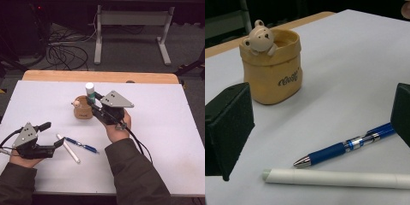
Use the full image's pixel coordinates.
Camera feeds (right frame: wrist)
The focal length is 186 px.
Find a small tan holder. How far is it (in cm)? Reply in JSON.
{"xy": [275, 71], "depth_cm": 22.8}
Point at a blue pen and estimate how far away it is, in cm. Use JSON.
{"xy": [346, 148], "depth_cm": 19.2}
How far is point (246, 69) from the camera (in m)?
0.237
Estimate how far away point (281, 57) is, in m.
0.223
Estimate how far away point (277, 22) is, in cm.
250.1
